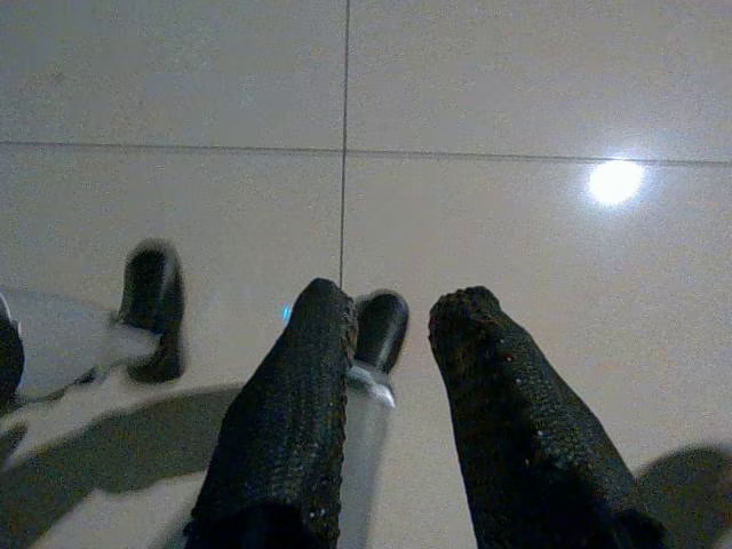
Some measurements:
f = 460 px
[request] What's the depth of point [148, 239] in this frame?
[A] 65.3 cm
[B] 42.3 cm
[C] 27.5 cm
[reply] [A]
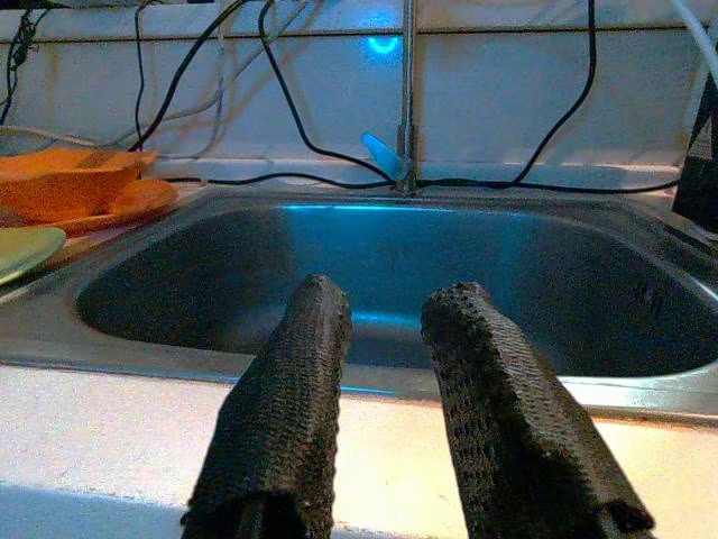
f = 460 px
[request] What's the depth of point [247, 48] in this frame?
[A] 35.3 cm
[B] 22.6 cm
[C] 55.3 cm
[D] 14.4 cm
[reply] [C]
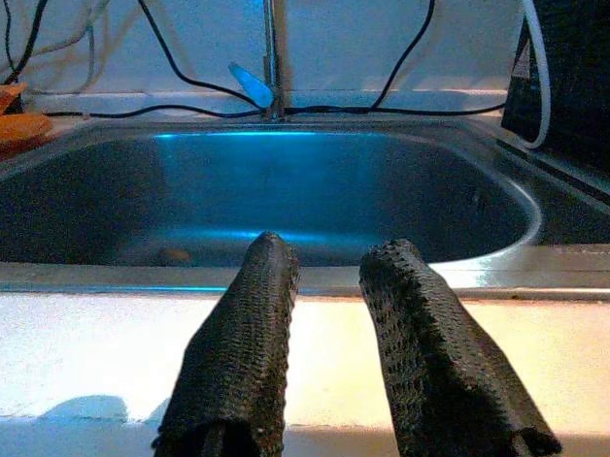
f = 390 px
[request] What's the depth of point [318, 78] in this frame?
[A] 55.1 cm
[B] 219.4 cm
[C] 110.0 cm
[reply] [A]
